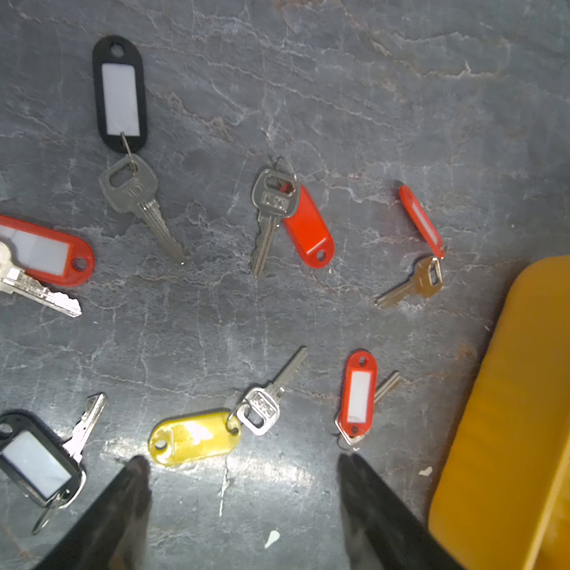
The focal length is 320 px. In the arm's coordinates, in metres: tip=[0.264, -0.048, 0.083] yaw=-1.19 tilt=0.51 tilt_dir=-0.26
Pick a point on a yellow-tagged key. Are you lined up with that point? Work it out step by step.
Yellow-tagged key: pixel (191, 438)
Where the gripper would land: (197, 378)
Gap right in the picture ~ -0.004 m
Gap up in the picture ~ -0.030 m
Picture right, in the arm's axes = (cos(yaw), sin(yaw)) = (cos(-1.19), sin(-1.19)) = (0.372, -0.928)
Picture up, in the arm's axes = (-sin(yaw), cos(yaw)) = (0.928, 0.372)
Move = gap right * picture right + gap up * picture up = -0.004 * (0.372, -0.928) + (-0.030) * (0.928, 0.372) = (-0.029, -0.007) m
Target = tip + move = (0.264, -0.048) + (-0.029, -0.007) = (0.235, -0.055) m
Distance to move = sqrt((-0.029)**2 + (-0.007)**2) = 0.030 m
Lined up (within 0.02 m)? 0.030 >= 0.02, so no
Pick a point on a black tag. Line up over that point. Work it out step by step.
Black tag: pixel (115, 52)
Where the gripper would land: (197, 378)
Gap right in the picture ~ -0.036 m
Gap up in the picture ~ 0.149 m
Picture right, in the arm's axes = (cos(yaw), sin(yaw)) = (cos(-1.19), sin(-1.19)) = (0.372, -0.928)
Picture up, in the arm's axes = (-sin(yaw), cos(yaw)) = (0.928, 0.372)
Move = gap right * picture right + gap up * picture up = -0.036 * (0.372, -0.928) + 0.149 * (0.928, 0.372) = (0.125, 0.089) m
Target = tip + move = (0.264, -0.048) + (0.125, 0.089) = (0.389, 0.041) m
Distance to move = sqrt(0.125**2 + 0.089**2) = 0.153 m
Already lined up (within 0.02 m)? 0.153 >= 0.02, so no
